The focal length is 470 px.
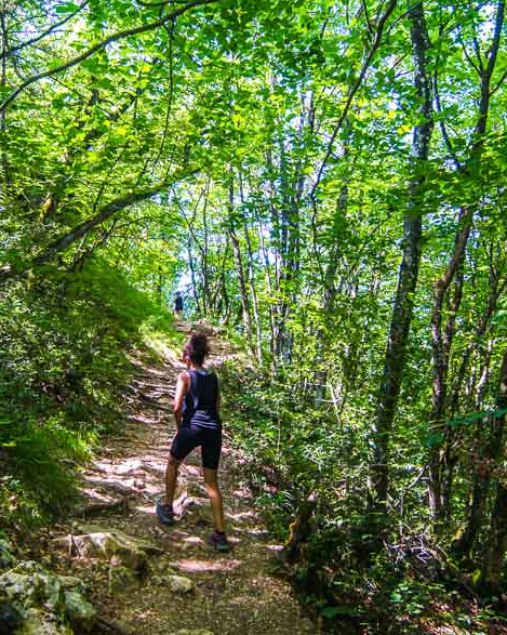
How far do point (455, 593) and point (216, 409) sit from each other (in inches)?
131

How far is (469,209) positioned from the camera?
5.60 m

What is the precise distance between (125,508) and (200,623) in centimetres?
196

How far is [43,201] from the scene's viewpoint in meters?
9.77

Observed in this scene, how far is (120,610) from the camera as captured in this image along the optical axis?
3591 millimetres

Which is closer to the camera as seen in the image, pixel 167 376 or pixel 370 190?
pixel 370 190

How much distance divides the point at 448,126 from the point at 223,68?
5492 millimetres

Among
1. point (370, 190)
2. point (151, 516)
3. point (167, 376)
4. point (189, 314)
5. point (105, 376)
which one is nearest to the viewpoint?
point (151, 516)

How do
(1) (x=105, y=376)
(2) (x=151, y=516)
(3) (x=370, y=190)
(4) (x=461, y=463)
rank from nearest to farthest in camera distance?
(2) (x=151, y=516)
(4) (x=461, y=463)
(3) (x=370, y=190)
(1) (x=105, y=376)

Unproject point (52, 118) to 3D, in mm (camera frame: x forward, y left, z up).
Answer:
(7453, 3172, 3046)

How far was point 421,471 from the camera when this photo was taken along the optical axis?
595 cm

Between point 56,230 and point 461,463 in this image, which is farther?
point 56,230

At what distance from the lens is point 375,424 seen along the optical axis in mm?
5903

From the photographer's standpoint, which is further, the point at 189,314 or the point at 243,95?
the point at 189,314

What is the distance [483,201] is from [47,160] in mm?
5888

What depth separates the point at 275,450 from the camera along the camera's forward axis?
300 inches

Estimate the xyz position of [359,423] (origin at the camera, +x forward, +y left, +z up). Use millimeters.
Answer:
(6640, -1448, -1523)

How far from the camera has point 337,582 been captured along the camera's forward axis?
16.0 feet

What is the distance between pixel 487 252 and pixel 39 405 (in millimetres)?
9138

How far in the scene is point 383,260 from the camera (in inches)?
282

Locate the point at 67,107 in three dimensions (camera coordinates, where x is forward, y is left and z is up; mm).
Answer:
(7809, 3058, 3339)

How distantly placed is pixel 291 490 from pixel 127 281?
995 cm

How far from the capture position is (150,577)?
13.8 feet
